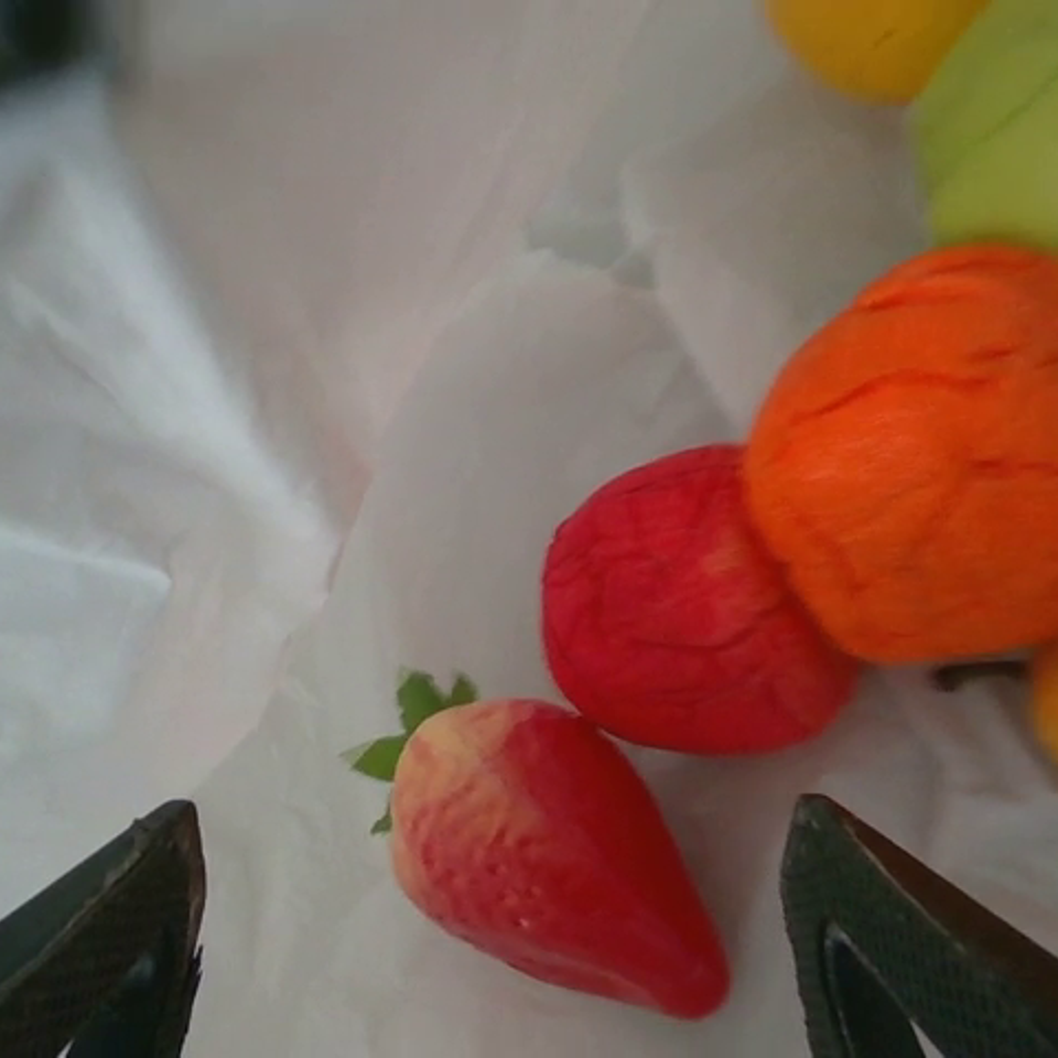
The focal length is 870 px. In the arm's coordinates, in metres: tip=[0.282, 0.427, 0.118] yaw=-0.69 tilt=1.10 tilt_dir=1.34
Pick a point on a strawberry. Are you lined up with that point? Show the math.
Strawberry: at (558, 849)
Going straight down, the gripper lands at: (858, 894)
Offset right in the picture ≈ -0.033 m
Offset up in the picture ≈ 0.007 m
Picture right, in the arm's axes = (cos(yaw), sin(yaw)) = (cos(-0.69), sin(-0.69)) = (0.771, -0.637)
Picture up, in the arm's axes = (-sin(yaw), cos(yaw)) = (0.637, 0.771)
Move = offset right × picture right + offset up × picture up = -0.033 × (0.771, -0.637) + 0.007 × (0.637, 0.771) = (-0.021, 0.026) m
Target = tip + move = (0.282, 0.427) + (-0.021, 0.026) = (0.261, 0.453) m
Distance to move = √((-0.021)² + 0.026²) = 0.033 m
Lined up (within 0.02 m)? 0.033 ≥ 0.02, so no
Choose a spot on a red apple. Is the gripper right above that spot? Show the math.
Red apple: at (693, 600)
Going straight down, the gripper lands at: (858, 894)
Offset right in the picture ≈ 0.002 m
Offset up in the picture ≈ 0.045 m
Picture right, in the arm's axes = (cos(yaw), sin(yaw)) = (cos(-0.69), sin(-0.69)) = (0.771, -0.637)
Picture up, in the arm's axes = (-sin(yaw), cos(yaw)) = (0.637, 0.771)
Move = offset right × picture right + offset up × picture up = 0.002 × (0.771, -0.637) + 0.045 × (0.637, 0.771) = (0.030, 0.033) m
Target = tip + move = (0.282, 0.427) + (0.030, 0.033) = (0.312, 0.460) m
Distance to move = √(0.030² + 0.033²) = 0.045 m
Lined up (within 0.02 m)? 0.045 ≥ 0.02, so no
